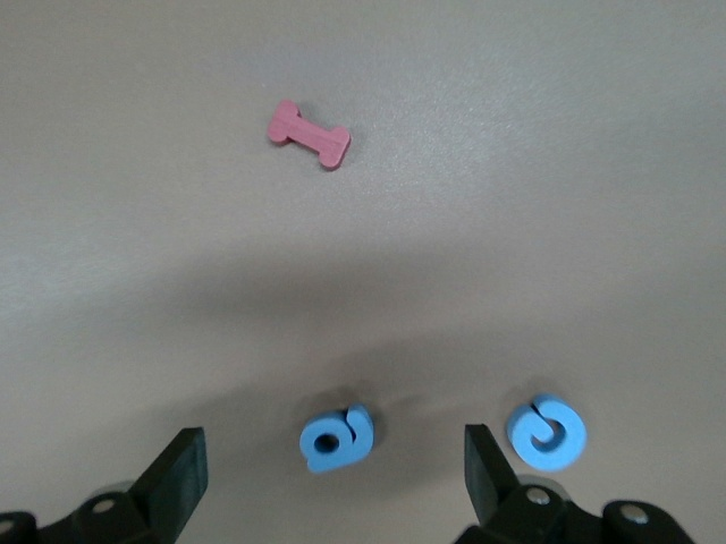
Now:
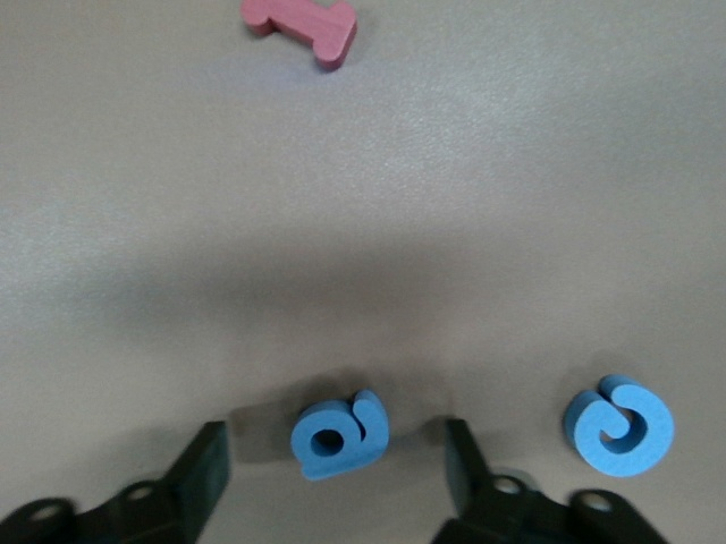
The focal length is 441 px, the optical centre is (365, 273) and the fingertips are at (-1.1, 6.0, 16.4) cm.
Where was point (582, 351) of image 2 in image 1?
[520, 375]
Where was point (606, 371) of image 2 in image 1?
[537, 390]
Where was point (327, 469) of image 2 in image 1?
[327, 464]
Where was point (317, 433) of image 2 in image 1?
[319, 436]
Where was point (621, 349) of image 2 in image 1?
[548, 374]
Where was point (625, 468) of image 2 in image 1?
[551, 464]
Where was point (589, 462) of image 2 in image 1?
[523, 459]
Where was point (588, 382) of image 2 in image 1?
[523, 398]
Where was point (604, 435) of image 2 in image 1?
[534, 439]
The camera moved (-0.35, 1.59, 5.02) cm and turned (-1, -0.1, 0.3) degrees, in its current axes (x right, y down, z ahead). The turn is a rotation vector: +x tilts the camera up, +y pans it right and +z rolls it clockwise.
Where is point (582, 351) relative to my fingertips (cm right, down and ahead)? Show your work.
Match in image 1: (520, 375)
Lens distortion: small
Corrected for the turn = (520, 375) rotated by (1, 0.1, -0.3) degrees = (521, 366)
Parallax in x = 521 - 582 = -61 px
Pixels from centre = 521 - 365 = 156 px
Depth = (focal length * move right - pixels from centre * move ahead) / parallax = (441 * (-0.35) - 156 * 5.02) / (-61) = (-154.35 - 783.12) / (-61) = -937.47 / (-61) = 15.4 cm
Right of the camera = (x - centre x) * depth / focal length = (582 - 365) * 15.4 / 441 = 7.6 cm
Down from the camera = (y - centre y) * depth / focal length = (351 - 273) * 15.4 / 441 = 2.7 cm
From the fingertips = (right, down, depth) - fingertips = (7.6, 2.7, 15.4) - (-1.1, 6.0, 16.4) = (8.7, -3.3, -1.0) cm
Between the fingers? no
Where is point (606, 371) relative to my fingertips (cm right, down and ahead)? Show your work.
Match in image 1: (537, 390)
Lens distortion: small
Corrected for the turn = (537, 390) rotated by (1, 0.1, -0.3) degrees = (538, 381)
Parallax in x = 538 - 606 = -68 px
Pixels from centre = 538 - 365 = 173 px
Depth = (focal length * move right - pixels from centre * move ahead) / parallax = (441 * (-0.35) - 173 * 5.02) / (-68) = (-154.35 - 868.46) / (-68) = -1022.81 / (-68) = 15.0 cm
Right of the camera = (x - centre x) * depth / focal length = (606 - 365) * 15.0 / 441 = 8.2 cm
Down from the camera = (y - centre y) * depth / focal length = (371 - 273) * 15.0 / 441 = 3.3 cm
From the fingertips = (right, down, depth) - fingertips = (8.2, 3.3, 15.0) - (-1.1, 6.0, 16.4) = (9.3, -2.7, -1.4) cm
Between the fingers? no
